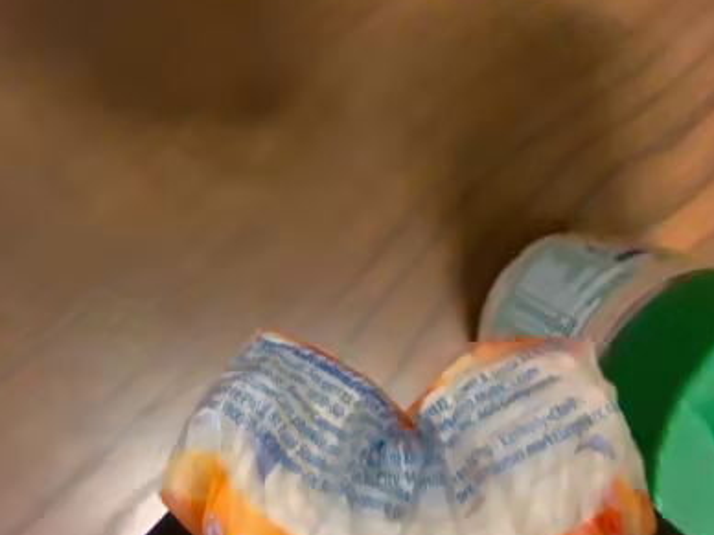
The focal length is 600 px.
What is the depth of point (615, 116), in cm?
19.5
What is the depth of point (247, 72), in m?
0.160
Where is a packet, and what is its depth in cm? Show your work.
Position in the image: (337, 491)
Edges: (172, 462), (641, 462)
Apparent span = 641 − 172 = 469 px
True span ≈ 5.2 cm
Depth = focal length × true span ÷ apparent span = 600 × 5.2 ÷ 469 = 6.7 cm
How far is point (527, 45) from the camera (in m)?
0.181
